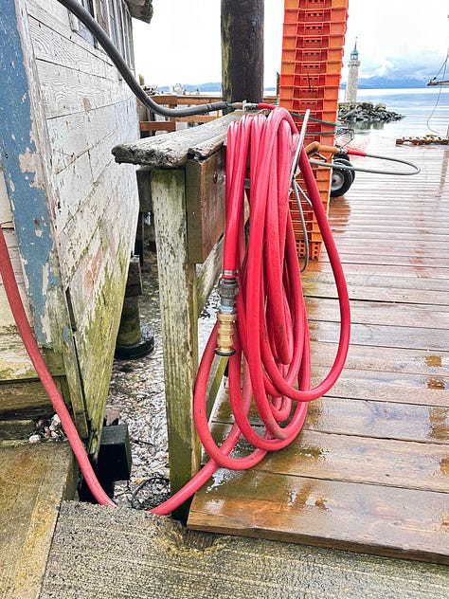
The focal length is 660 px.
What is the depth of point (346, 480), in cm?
213.1
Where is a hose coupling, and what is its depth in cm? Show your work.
Location: (226, 316)
Edges: (224, 354), (228, 277)
Size in pixels = sqrt((228 - 224)^2 + (354 - 277)^2) = 77 px
True size ≈ 22.4 cm
Distance = focal length * true size / size in pixels = 660 * 22.4 / 77 = 192.0 cm
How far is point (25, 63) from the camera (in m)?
1.853
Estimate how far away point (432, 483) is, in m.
2.107
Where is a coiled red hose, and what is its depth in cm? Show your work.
Location: (266, 299)
Edges: (249, 466), (278, 108)
Size in pixels = sqrt((278 - 249)^2 + (466 - 108)^2) = 359 px
True size ≈ 106.6 cm
Distance = focal length * true size / size in pixels = 660 * 106.6 / 359 = 196.0 cm
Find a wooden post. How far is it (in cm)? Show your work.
Location: (184, 263)
Edges: (178, 513), (184, 132)
Size in pixels = sqrt((184 - 178)^2 + (513 - 132)^2) = 381 px
True size ≈ 108.7 cm
Distance = focal length * true size / size in pixels = 660 * 108.7 / 381 = 188.3 cm
